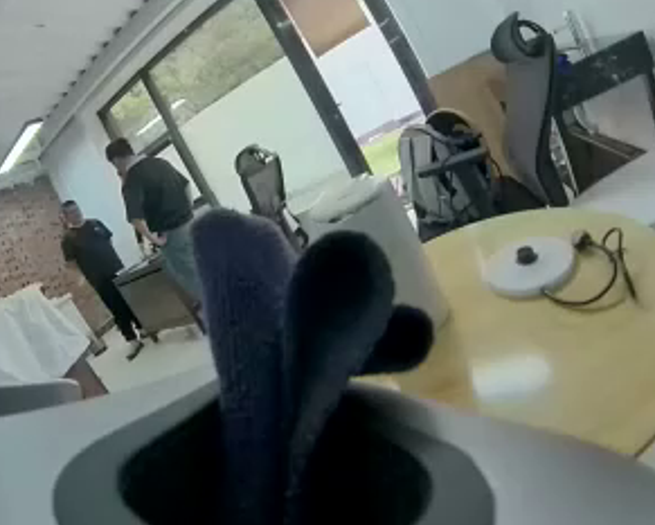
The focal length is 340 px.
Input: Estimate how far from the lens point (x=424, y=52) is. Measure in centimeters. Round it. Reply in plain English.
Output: In this image, the depth of point (x=424, y=52) is roughly 210 centimeters.
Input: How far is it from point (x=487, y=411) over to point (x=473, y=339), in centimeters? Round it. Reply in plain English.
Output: As the crow flies, point (x=487, y=411) to point (x=473, y=339) is 12 centimeters.
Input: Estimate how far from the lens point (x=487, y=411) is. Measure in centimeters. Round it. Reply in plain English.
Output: The estimated depth of point (x=487, y=411) from the camera is 36 centimeters.
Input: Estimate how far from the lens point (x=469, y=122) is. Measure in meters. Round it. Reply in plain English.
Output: Point (x=469, y=122) has a depth from the camera of 1.14 meters.
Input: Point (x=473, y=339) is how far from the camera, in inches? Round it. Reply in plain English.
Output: From the lens, point (x=473, y=339) is about 19 inches away.
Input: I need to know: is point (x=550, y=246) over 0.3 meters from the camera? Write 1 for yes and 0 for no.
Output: 1
